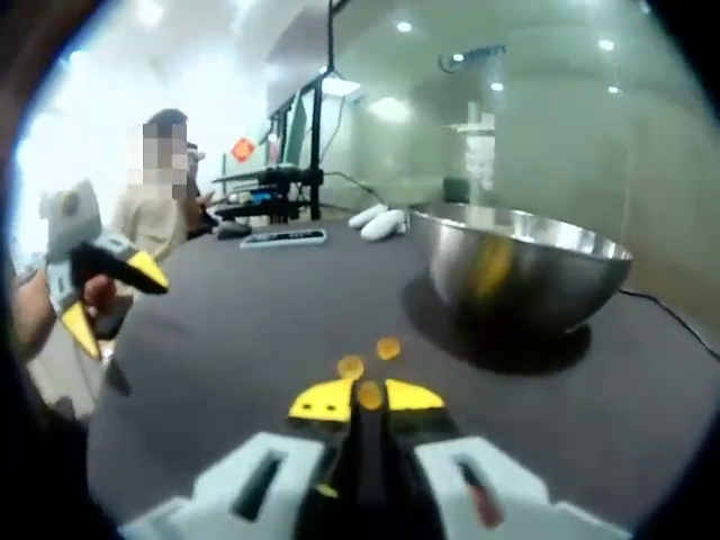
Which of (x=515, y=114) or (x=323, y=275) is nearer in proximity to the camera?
(x=323, y=275)

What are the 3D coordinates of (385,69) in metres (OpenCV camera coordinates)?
(0.070, -0.867, 0.732)

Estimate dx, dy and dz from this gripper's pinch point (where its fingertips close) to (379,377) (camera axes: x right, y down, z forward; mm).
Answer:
(-5, 9, 7)

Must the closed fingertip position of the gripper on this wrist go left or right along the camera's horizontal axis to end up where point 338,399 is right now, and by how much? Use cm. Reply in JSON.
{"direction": "left", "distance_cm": 2.3}

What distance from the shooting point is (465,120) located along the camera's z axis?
1.797 ft

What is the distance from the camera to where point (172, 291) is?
0.23 m

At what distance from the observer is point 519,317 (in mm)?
112

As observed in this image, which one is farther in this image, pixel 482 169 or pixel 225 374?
pixel 482 169

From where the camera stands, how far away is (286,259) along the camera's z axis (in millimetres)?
341

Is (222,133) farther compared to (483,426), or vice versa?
(222,133)

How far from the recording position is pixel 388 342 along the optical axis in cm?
15.5

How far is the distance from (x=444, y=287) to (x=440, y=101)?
0.73 meters

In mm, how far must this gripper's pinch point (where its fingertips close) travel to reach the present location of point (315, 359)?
52

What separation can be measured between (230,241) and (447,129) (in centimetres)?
68.4

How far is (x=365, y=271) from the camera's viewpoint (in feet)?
0.98

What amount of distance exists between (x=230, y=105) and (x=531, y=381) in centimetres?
424.5

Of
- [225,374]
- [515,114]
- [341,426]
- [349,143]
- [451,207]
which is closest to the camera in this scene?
[341,426]

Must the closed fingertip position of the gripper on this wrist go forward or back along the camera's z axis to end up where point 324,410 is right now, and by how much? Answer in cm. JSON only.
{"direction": "back", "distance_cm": 5.3}

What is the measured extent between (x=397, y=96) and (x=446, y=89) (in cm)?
25.5

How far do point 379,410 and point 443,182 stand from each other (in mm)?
724

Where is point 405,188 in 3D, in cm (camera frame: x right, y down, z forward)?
(14.0, -32.1, 85.8)

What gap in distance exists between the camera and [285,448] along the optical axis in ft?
0.16

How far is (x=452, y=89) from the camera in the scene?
1.752 ft

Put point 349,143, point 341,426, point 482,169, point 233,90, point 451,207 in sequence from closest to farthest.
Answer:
point 341,426, point 451,207, point 482,169, point 349,143, point 233,90

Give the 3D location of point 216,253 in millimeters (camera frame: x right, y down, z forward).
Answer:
(-284, -35, 376)

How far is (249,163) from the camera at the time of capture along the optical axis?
3243mm

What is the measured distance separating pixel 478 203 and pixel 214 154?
13.002 feet
